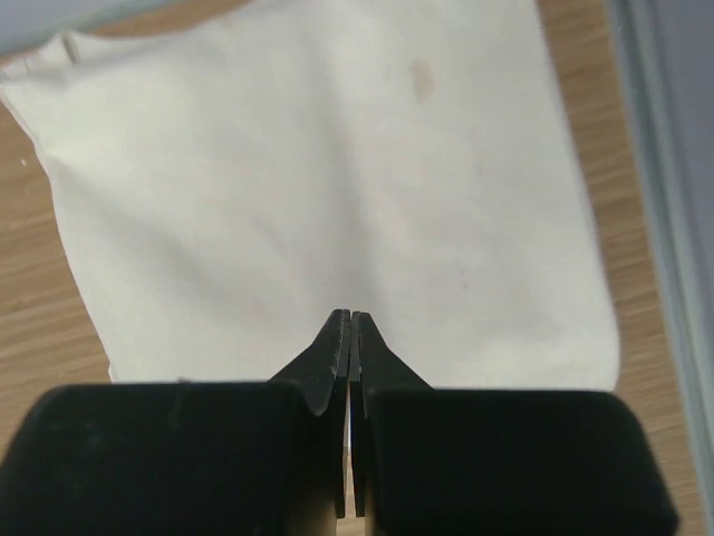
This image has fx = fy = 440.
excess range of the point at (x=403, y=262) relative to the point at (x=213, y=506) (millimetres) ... 202
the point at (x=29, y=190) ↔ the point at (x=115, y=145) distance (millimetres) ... 56
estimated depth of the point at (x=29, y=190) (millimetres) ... 239
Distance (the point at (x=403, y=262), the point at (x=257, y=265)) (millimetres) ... 78
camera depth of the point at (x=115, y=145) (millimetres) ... 234
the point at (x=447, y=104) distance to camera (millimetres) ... 221
